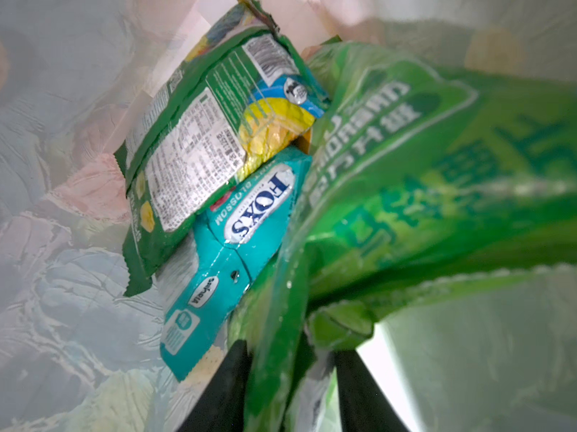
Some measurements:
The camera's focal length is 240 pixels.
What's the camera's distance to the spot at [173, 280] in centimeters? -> Maybe 13.6 cm.
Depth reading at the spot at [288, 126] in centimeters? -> It's 10.5 cm away.
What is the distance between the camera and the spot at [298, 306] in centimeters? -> Roughly 7.2 cm.
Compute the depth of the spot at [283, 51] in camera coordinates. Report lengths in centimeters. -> That's 11.1 cm.
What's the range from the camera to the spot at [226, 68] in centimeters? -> The depth is 11.6 cm.
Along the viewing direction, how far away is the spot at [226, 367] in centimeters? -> The camera is 7.8 cm from the spot at [226, 367].
